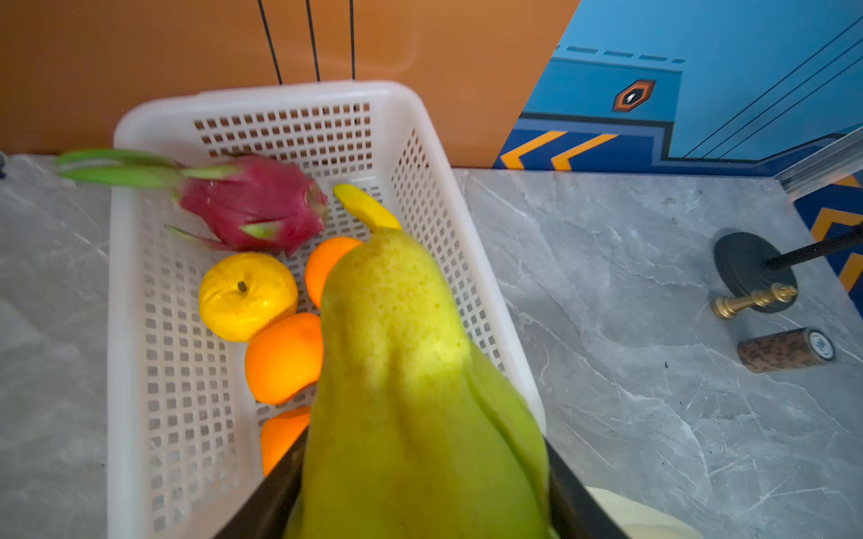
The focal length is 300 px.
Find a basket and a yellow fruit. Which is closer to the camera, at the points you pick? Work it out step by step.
Basket: at (355, 131), depth: about 33.1 cm
Yellow fruit: at (247, 296), depth: about 24.6 cm
Compare the depths: 24.6 < 33.1
Closer: yellow fruit
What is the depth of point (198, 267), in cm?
27.9
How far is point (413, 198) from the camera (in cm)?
33.2
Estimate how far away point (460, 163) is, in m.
0.449
